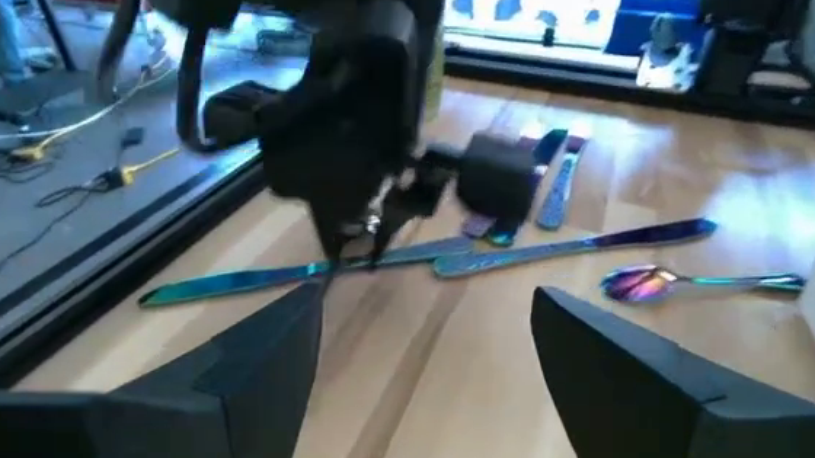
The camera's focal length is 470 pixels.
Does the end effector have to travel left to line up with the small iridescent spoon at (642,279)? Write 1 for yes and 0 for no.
0

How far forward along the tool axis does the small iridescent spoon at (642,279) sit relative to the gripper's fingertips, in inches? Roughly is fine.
Around 7 in forward.

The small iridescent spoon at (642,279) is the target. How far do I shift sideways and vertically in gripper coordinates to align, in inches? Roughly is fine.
Shift 6 in right and 3 in down.

